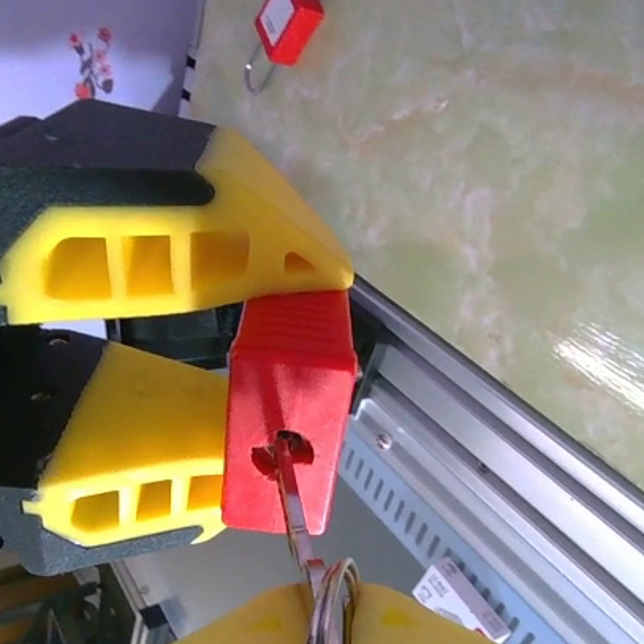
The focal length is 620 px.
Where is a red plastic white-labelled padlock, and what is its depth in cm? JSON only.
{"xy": [287, 24], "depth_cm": 41.1}
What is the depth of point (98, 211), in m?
0.093
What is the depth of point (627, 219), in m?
0.272
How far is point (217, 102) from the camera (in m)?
0.526
